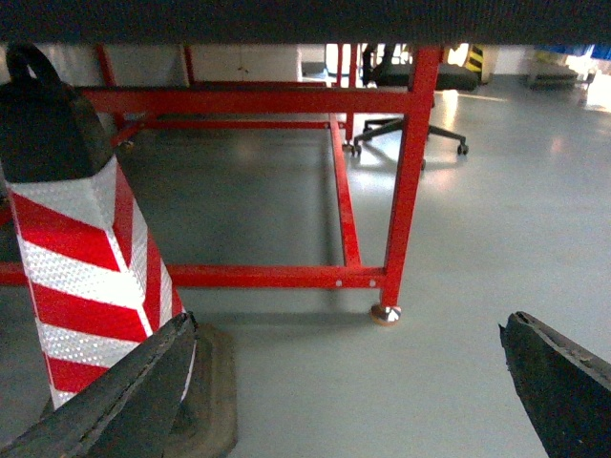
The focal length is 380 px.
What depth would a depth sensor at the camera report for the spot at pixel <176, 428>? ~67.4 cm
How far would I have to move to get from the spot at pixel <182, 331> to the spot at pixel <253, 393> in a straight line? ~77.4 cm
Work out how far the spot at pixel <253, 393> is from the camera's viewpoint. ~79.6 cm
What's the z-distance of the spot at pixel <182, 331> from the camera? ~9.1 cm
The spot at pixel <104, 353> or the spot at pixel <354, 312>, farther from camera? the spot at pixel <354, 312>
what is the distance from camera to the spot at pixel <20, 218> minus the distance to the spot at pixel <583, 368> ~40.7 cm
